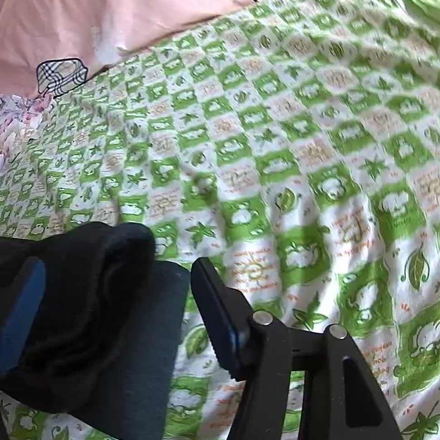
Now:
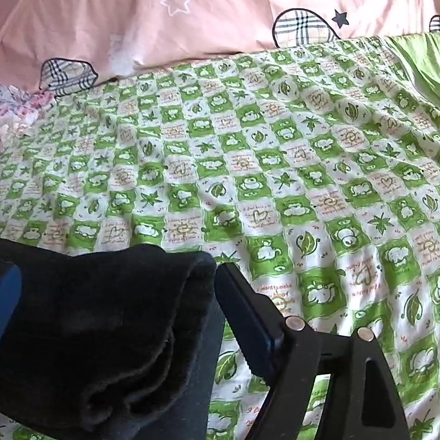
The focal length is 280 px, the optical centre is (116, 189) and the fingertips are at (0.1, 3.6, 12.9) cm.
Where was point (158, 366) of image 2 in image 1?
[89, 334]
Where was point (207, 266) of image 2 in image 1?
[137, 238]
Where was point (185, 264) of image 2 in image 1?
[109, 237]
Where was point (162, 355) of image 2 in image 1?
[91, 324]
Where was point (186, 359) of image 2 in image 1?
[115, 328]
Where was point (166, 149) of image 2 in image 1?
[150, 127]
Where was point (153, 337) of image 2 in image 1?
[79, 306]
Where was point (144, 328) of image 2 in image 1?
[72, 297]
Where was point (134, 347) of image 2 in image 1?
[63, 315]
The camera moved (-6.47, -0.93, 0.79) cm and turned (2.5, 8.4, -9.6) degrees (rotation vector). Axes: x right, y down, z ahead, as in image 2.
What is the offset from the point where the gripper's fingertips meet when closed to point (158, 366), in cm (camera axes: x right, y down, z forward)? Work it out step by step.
Match in image 1: (89, 334)
Lens distortion: too large to triangulate
Depth ≈ 11.1 cm
Right of the camera ≈ 2.0 cm
Down from the camera ≈ 8.3 cm
From the fingertips = (right, down, depth) − fingertips = (2.0, 8.3, 11.1) − (0.1, 3.6, 12.9) = (1.9, 4.7, -1.8) cm
Between the fingers? no
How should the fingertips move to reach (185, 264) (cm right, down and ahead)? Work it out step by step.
Match in image 1: (109, 237)
Lens distortion: small
Corrected for the turn = (109, 237) rotated by (-2.5, -8.4, 9.6) degrees = (58, 245)
Disparity in x = 58 − 185 = -127 px
Pixels from centre = 58 − 116 = -58 px
Depth = (focal length × move right − pixels from centre × move ahead) / disparity = (280 × (-6.47) − (-58) × 0.79) / (-127) = (-1811.6 − (-45.82)) / (-127) = -1765.78 / (-127) = 13.9 cm
Right of the camera ≈ 3.6 cm
Down from the camera ≈ 3.9 cm
From the fingertips = (right, down, depth) − fingertips = (3.6, 3.9, 13.9) − (0.1, 3.6, 12.9) = (3.5, 0.3, 1.0) cm
Between the fingers? maybe
